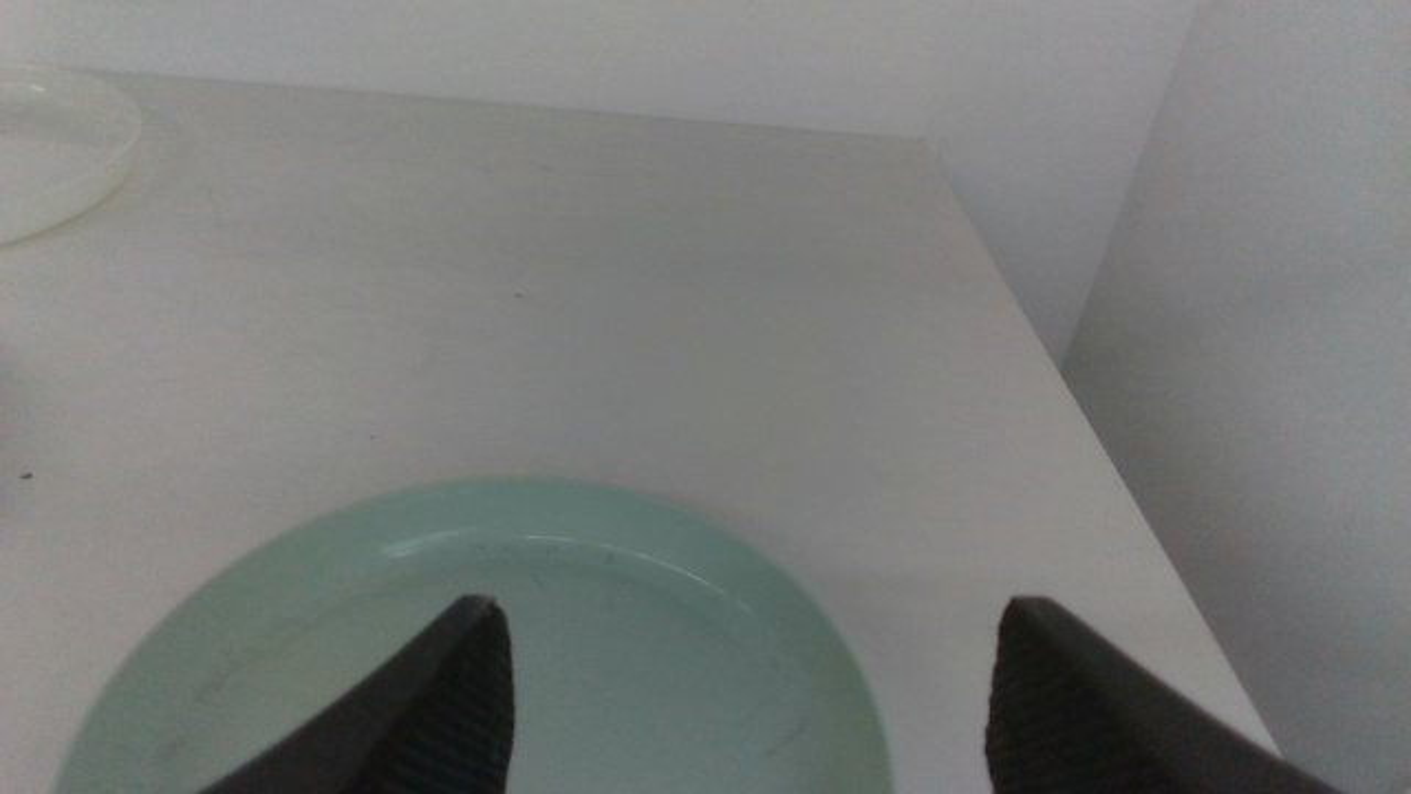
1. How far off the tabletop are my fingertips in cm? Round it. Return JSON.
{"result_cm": 13}
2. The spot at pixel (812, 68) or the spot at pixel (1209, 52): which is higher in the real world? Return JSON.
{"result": "spot at pixel (1209, 52)"}
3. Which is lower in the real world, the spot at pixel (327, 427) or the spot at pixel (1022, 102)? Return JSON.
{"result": "spot at pixel (327, 427)"}
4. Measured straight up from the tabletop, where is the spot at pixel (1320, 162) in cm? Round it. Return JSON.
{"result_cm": 7}
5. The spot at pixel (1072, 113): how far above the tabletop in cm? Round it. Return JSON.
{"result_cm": 2}
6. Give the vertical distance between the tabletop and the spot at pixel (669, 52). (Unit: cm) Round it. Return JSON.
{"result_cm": 4}
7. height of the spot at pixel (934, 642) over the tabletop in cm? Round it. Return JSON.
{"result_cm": 0}
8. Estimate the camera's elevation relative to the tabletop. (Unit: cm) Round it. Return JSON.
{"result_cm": 23}
